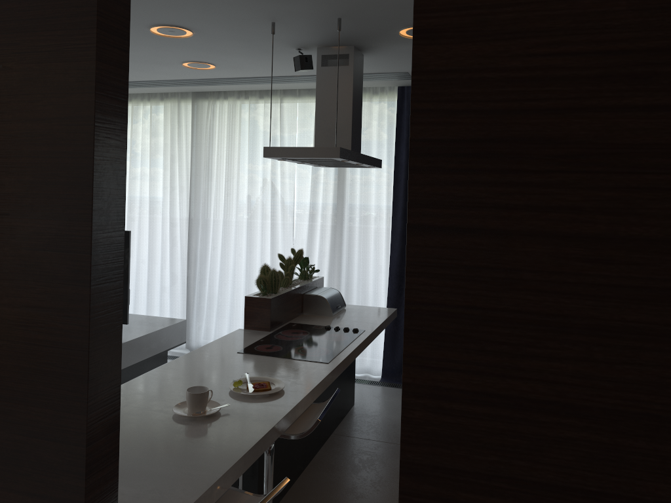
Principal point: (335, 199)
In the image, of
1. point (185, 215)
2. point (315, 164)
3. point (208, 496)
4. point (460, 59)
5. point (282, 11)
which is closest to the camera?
point (460, 59)

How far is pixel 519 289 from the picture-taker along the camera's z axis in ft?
3.12

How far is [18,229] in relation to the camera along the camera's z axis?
1.25 m

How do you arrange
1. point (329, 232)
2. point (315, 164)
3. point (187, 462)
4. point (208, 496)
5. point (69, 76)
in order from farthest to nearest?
point (329, 232) > point (315, 164) > point (187, 462) > point (208, 496) > point (69, 76)

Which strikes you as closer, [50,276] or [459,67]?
[459,67]

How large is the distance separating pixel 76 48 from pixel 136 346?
11.5 ft

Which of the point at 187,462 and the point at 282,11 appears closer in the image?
the point at 187,462

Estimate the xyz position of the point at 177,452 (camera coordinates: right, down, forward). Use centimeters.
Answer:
(-51, 82, 187)

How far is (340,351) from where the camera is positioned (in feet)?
10.2

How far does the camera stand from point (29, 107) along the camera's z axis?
1.24 m

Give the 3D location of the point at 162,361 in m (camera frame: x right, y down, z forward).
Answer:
(-1.47, 1.37, 4.92)

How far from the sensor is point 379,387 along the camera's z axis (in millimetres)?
4848

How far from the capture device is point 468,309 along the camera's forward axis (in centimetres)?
98

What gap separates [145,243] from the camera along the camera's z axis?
5887 mm

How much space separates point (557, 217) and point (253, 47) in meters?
3.16

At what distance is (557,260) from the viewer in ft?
3.07

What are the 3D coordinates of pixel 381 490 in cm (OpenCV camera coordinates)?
(25, 159, 315)

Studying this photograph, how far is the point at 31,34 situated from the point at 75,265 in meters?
0.51

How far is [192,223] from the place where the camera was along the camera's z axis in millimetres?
5653

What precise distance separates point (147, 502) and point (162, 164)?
4.60 metres

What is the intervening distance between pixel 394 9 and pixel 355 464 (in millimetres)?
2602

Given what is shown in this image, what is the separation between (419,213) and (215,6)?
7.66ft

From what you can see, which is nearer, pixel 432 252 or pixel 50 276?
pixel 432 252
